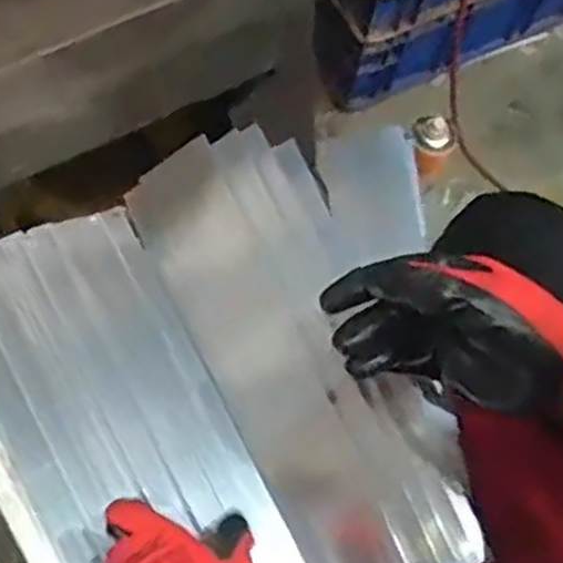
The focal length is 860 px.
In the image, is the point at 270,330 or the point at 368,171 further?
the point at 368,171

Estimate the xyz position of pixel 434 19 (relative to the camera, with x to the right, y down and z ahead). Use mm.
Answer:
(204, -348, 1162)

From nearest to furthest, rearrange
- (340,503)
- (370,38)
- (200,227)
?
(340,503) → (200,227) → (370,38)

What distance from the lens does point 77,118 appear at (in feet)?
2.100

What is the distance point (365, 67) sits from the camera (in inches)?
47.86

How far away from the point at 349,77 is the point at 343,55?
3.5 cm

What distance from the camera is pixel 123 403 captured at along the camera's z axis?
0.584m

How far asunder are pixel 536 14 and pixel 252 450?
1.026 meters

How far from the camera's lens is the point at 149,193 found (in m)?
0.643

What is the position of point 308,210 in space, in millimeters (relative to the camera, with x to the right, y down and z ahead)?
(20, -53, 637)

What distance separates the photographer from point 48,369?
58.6 cm

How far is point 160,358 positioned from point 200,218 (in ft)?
0.346

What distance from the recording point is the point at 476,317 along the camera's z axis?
0.457 metres

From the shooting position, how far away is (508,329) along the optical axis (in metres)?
0.446

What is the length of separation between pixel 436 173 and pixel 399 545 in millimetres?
784

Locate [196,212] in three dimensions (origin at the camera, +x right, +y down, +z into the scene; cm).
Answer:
(-6.2, -5.0, 62.6)

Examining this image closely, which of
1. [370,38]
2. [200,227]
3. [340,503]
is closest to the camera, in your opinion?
[340,503]

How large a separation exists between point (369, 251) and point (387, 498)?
179 millimetres

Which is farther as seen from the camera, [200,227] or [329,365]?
[200,227]

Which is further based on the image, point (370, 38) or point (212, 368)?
point (370, 38)

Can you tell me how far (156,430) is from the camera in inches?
22.80

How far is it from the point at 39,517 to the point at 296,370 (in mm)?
195

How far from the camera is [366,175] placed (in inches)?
25.06
